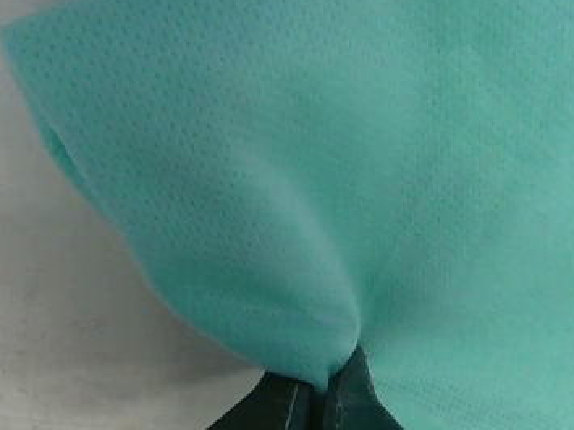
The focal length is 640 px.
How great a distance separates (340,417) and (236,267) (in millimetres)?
34

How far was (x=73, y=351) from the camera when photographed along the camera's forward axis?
13.2 centimetres

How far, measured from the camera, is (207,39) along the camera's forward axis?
9.8 cm

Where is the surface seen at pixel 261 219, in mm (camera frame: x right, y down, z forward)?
(-4, 1, 111)

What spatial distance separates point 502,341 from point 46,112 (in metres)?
0.113

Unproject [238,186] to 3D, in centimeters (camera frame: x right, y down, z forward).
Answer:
(-0.8, -0.4, 10.8)

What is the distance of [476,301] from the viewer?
0.143m

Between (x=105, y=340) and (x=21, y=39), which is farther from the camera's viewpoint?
(x=105, y=340)

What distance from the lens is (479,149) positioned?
12.5cm

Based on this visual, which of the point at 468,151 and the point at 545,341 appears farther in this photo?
the point at 545,341

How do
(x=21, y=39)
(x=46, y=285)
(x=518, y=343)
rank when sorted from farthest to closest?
(x=518, y=343), (x=46, y=285), (x=21, y=39)

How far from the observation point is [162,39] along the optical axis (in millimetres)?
97

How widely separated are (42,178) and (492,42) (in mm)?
83

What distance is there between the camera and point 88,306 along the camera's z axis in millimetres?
128

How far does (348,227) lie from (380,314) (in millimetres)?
26

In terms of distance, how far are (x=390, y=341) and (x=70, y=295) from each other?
2.70 inches

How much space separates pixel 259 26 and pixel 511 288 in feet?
0.277

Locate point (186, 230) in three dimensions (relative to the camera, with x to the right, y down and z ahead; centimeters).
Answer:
(-1.7, 0.3, 11.0)

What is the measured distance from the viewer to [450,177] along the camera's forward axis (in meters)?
0.126

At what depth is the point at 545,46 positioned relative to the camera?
118mm

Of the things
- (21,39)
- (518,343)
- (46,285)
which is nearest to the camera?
(21,39)

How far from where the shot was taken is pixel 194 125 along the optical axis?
10.3 cm

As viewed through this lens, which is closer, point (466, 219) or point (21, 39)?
point (21, 39)
